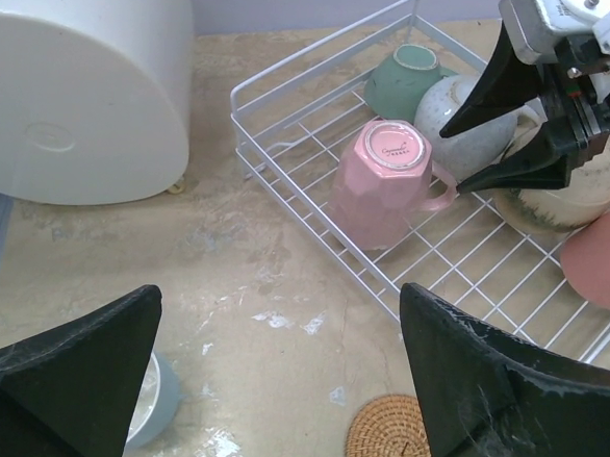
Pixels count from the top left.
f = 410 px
**How far into the scene is point (x=363, y=231), counting from the camera (centimeters)?**
36.9cm

**what depth is point (x=348, y=380) at
[centimeters]**
38.5cm

**depth of point (x=426, y=177)
[centimeters]**
32.2cm

**Depth reading at point (x=404, y=416) (centimeters)?**
36.7cm

**Checking: how far is point (x=498, y=441) from point (x=181, y=271) (centimeters)?**
39.0cm

**What depth would a depth sensor at the camera report for point (x=181, y=271) (centimeters)?**
42.9cm

**At what distance from the camera does point (x=498, y=441) appear (centimeters)?**
7.7cm

**Depth to point (x=455, y=389), please. [centimeters]**
9.8cm

